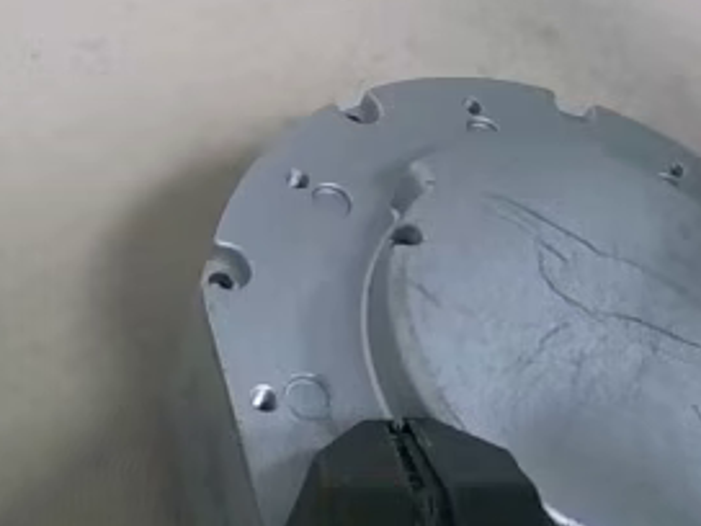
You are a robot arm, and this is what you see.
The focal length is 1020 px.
Question: What is the distance between the camera and the spot at pixel (274, 21) (cm)? Tell me briefly.
Answer: Somewhere near 19.1 centimeters.

Question: Work out how far the lid near (596, 364) is from the camera's viewpoint. Use cm. Answer in a sentence.
Answer: The camera is 11.7 centimeters from the lid near (596, 364).

Question: What depth does the camera see the spot at pixel (496, 480) at (cm)? Tell me briefly.
Answer: 7.6 centimeters or so.

Question: Tell me the distance between the lid near (596, 364) and the spot at pixel (130, 284). Use cm. Answer in a sentence.
Answer: I'd say 6.6 centimeters.

Question: Based on this photo, what's the distance between the spot at pixel (684, 192) and the spot at pixel (436, 137) (cm)? Tell me briefly.
Answer: roughly 3.5 centimeters

Question: depth from camera for the spot at pixel (684, 192)
Use cm. Answer in a sentence.
Answer: It's roughly 14.0 centimeters from the lens.

Question: Nearer to camera: the spot at pixel (524, 45), or the spot at pixel (130, 284)? Answer in a sentence.
Answer: The spot at pixel (130, 284) is in front.

